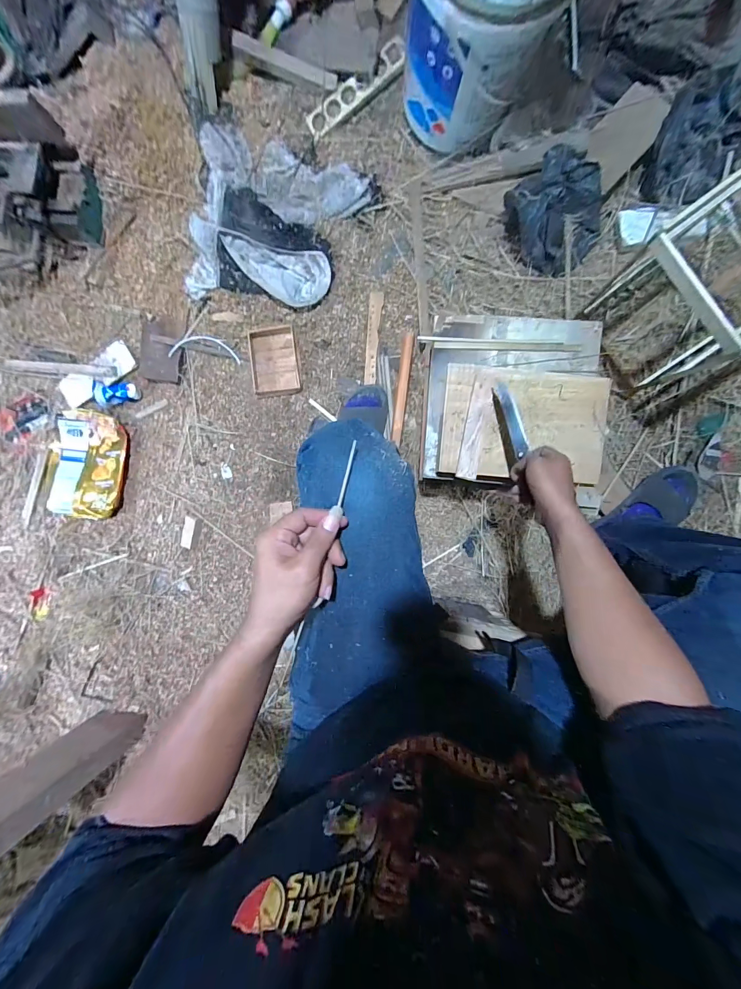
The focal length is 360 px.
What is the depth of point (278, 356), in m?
0.90
